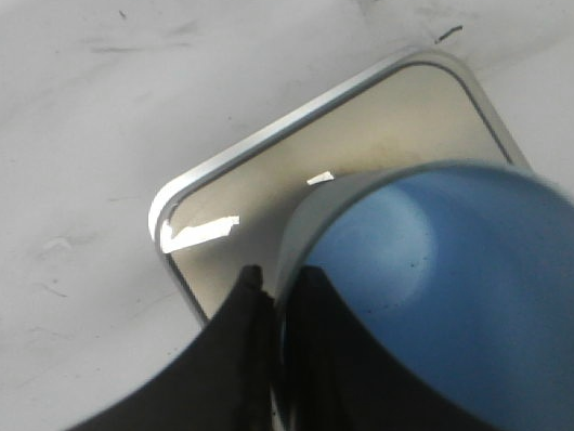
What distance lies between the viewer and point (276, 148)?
0.20m

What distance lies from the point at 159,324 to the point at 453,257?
0.433 feet

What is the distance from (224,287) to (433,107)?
0.352ft

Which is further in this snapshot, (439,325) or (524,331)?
(439,325)

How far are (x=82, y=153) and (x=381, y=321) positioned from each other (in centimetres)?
14.8

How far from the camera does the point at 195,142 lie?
0.783 feet

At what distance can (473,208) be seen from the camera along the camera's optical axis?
17.8 centimetres

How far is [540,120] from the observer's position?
0.25 m

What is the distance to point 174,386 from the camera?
74 mm

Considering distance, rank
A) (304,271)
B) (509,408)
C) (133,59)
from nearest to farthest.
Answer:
(304,271)
(509,408)
(133,59)

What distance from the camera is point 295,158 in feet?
0.66

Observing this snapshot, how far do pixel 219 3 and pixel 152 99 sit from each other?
54 millimetres

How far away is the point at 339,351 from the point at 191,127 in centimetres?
17.3

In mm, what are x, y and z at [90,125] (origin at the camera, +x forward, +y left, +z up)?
(238, 88, 41)

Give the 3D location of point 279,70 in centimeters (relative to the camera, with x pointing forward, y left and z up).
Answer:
(24.0, 0.3, 6.6)

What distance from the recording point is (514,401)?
0.15 m

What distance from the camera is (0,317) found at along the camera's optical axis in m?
0.24

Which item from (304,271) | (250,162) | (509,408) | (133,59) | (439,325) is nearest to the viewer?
(304,271)

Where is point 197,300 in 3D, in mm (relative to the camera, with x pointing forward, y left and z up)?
(205, 34, -32)

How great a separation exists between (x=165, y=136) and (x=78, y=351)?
0.10 metres

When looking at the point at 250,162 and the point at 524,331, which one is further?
the point at 250,162

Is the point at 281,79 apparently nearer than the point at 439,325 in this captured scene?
No

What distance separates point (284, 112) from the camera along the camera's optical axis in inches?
9.43
